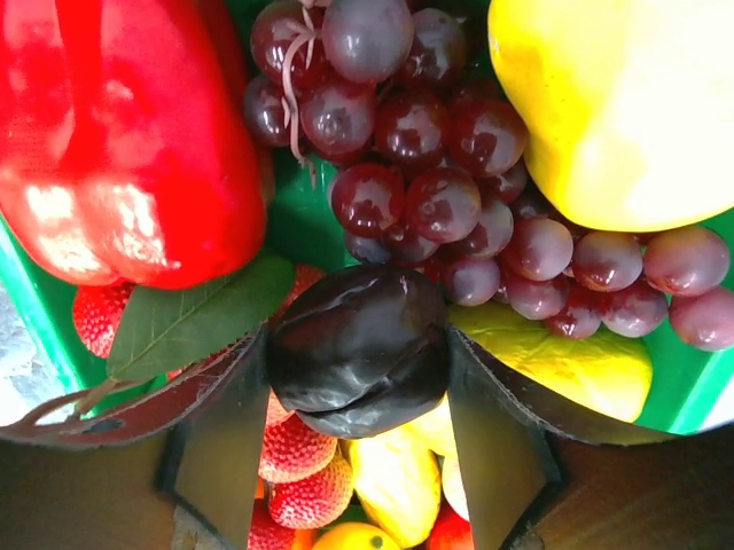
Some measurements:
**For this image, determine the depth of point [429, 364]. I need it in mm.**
126 millimetres

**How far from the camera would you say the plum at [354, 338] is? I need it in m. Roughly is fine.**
0.12 metres

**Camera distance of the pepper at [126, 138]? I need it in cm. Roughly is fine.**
11 centimetres

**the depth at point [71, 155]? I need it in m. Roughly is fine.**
0.11 metres

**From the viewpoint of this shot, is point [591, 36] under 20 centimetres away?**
Yes

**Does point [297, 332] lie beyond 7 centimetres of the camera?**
Yes

